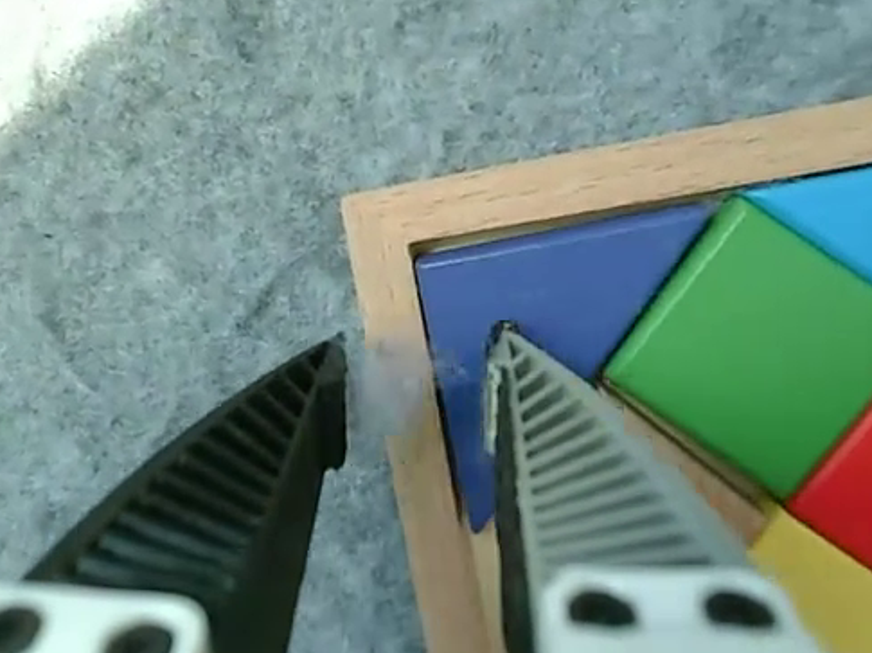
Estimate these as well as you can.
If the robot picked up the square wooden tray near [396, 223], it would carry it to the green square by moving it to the right in the frame.
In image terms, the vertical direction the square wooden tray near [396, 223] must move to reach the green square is down.
